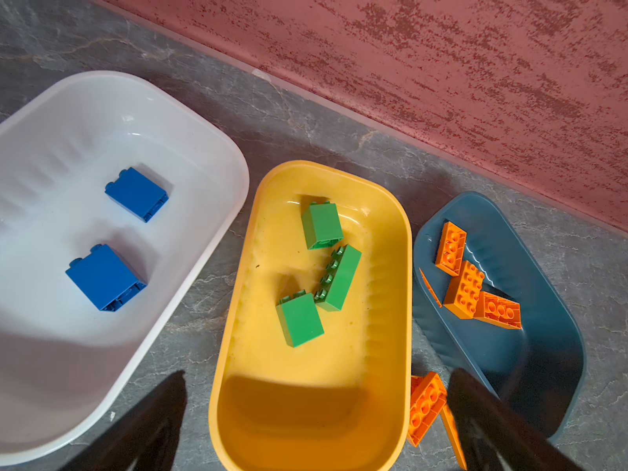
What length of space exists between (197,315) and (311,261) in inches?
4.90

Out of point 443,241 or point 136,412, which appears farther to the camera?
point 443,241

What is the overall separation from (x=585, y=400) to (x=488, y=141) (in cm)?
38.5

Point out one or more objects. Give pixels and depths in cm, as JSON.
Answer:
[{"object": "yellow tub", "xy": [406, 252], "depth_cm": 27.1}, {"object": "white tub", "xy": [196, 134], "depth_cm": 25.0}, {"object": "teal tub", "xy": [547, 367], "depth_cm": 33.1}]

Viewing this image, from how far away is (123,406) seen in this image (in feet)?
0.720

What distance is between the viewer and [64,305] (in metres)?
0.223

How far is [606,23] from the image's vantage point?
25.1 cm

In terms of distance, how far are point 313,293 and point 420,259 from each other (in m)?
0.155

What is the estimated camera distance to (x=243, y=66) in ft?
1.184

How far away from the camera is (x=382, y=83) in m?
0.358

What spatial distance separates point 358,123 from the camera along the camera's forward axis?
0.382 meters

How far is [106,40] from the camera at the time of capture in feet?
0.973

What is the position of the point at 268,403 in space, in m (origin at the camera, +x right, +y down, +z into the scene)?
(-0.042, 0.147, 0.249)

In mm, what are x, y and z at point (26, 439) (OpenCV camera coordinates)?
(-171, 113, 161)

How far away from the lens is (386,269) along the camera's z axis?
11.55 inches

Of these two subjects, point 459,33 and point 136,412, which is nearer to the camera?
point 136,412

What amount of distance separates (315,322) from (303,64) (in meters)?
0.312

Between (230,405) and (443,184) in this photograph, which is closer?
(230,405)
